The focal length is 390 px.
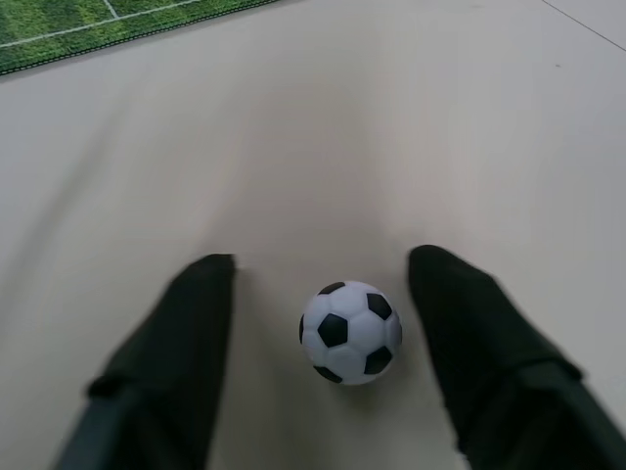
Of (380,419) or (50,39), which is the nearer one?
(380,419)

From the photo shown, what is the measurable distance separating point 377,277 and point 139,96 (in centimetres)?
10.8

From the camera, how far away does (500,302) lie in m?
0.07

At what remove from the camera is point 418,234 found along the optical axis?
4.40 inches

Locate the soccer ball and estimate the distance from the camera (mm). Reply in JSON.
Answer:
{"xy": [350, 331], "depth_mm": 82}

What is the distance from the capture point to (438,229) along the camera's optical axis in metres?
0.11

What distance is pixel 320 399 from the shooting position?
8.4 cm

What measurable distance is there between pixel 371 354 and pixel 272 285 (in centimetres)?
3.2

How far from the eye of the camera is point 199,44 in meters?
0.16

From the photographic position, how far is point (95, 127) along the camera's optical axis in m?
0.13

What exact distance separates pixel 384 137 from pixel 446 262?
6.1 cm

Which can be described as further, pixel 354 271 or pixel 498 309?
pixel 354 271

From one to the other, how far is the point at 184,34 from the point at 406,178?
0.11 metres

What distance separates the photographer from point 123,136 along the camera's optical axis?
13.0 centimetres

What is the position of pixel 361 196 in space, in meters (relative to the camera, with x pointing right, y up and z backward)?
(0.017, 0.012, -0.119)

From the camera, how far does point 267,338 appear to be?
92 millimetres

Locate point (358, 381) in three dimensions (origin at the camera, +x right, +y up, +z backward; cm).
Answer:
(1.1, -3.1, -8.2)

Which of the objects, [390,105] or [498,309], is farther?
[390,105]
